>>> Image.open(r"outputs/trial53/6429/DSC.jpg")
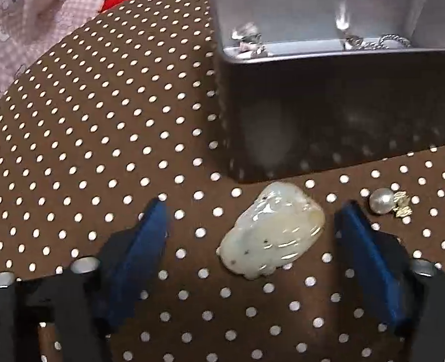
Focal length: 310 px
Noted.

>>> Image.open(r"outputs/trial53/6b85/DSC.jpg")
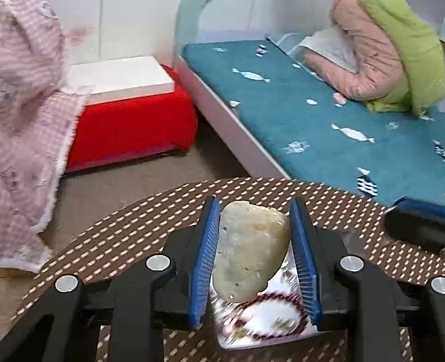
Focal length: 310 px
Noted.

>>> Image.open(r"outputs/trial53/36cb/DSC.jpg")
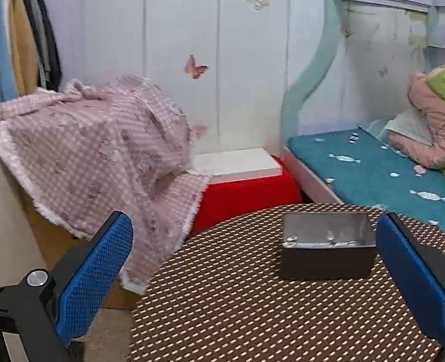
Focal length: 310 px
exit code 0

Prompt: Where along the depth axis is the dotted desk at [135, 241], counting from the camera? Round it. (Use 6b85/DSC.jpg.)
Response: 0.31m

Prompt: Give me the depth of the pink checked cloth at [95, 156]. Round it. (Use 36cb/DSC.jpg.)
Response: 0.89m

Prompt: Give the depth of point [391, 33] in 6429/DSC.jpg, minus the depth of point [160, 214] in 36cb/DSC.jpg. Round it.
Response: -1.02m

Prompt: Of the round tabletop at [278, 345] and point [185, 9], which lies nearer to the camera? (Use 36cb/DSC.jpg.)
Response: the round tabletop at [278, 345]

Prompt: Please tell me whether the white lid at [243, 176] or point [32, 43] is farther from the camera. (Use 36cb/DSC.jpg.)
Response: the white lid at [243, 176]

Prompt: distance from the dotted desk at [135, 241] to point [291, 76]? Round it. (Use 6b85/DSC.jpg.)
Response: 1.22m

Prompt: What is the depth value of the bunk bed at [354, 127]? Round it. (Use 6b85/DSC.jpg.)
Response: 1.09m

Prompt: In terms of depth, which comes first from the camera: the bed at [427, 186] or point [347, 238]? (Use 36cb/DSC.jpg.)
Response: point [347, 238]

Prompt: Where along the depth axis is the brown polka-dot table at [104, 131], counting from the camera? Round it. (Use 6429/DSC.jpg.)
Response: 0.15m

